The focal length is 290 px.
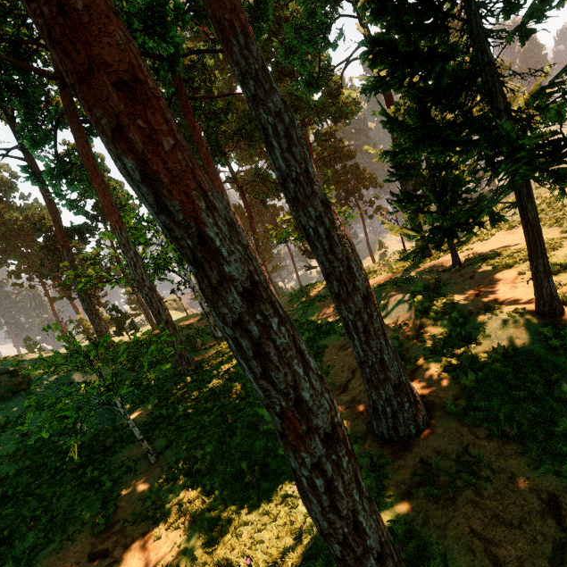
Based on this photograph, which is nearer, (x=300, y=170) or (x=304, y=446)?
(x=304, y=446)

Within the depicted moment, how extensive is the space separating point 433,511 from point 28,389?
1955cm

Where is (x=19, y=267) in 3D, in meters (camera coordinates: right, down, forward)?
(-48.54, -2.95, 52.54)

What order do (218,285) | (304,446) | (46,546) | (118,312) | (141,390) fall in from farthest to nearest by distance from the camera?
(118,312)
(141,390)
(46,546)
(304,446)
(218,285)

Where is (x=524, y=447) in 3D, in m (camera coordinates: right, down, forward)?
(4.30, 2.93, 5.10)

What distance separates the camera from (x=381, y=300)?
45.0 ft

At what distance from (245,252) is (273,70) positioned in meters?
35.8

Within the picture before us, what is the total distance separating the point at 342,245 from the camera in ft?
19.1

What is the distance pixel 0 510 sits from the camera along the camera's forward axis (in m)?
8.60

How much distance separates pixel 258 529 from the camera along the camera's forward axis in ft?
19.5

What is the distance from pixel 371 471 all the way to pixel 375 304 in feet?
11.7

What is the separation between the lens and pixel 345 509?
2.53 meters

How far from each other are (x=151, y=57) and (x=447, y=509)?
2342 cm

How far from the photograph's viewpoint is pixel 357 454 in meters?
6.70

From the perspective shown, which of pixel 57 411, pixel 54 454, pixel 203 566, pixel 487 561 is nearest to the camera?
pixel 487 561

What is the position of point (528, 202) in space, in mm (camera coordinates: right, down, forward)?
(5889, -1956, 6867)

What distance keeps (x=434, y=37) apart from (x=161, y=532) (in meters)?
13.7

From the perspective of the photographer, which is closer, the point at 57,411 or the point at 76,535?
the point at 76,535

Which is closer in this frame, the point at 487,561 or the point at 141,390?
the point at 487,561

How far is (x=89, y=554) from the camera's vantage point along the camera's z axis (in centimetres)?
712

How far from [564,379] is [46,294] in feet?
239

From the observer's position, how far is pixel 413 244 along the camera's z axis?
121 feet

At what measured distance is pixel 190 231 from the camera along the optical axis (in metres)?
1.90
